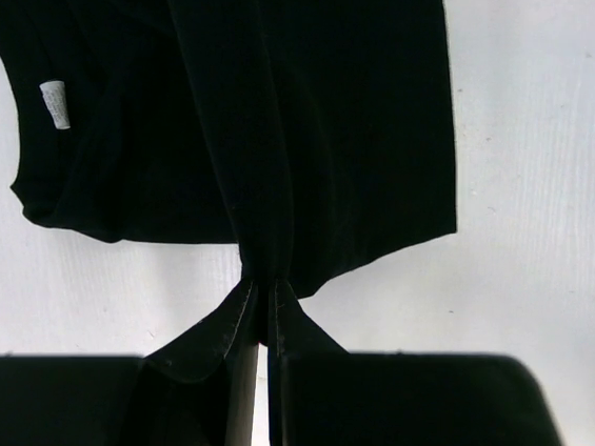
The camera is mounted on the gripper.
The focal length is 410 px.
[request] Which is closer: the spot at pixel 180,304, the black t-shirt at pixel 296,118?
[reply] the black t-shirt at pixel 296,118
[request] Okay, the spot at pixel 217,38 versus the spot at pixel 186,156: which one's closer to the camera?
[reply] the spot at pixel 217,38
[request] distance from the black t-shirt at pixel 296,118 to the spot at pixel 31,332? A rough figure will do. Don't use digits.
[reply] twenty-six centimetres
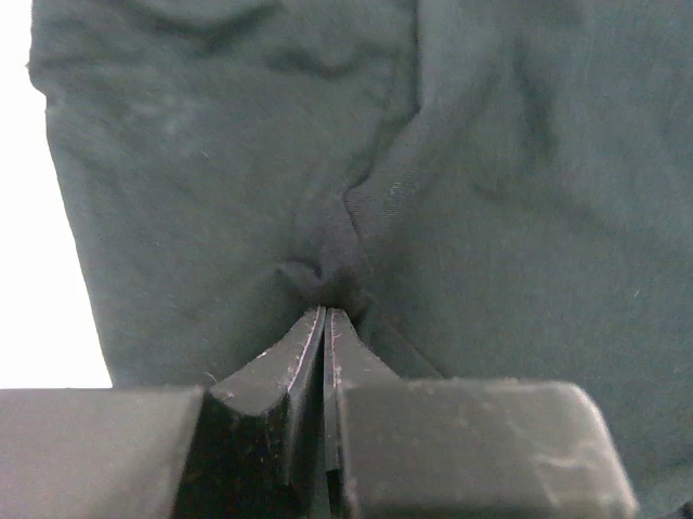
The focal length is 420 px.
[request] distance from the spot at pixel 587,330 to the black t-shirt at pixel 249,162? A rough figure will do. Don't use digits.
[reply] thirteen centimetres
